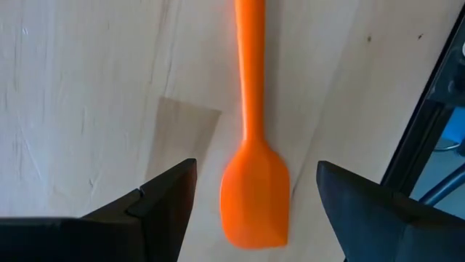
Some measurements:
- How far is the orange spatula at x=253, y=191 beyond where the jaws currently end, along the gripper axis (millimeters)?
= 12
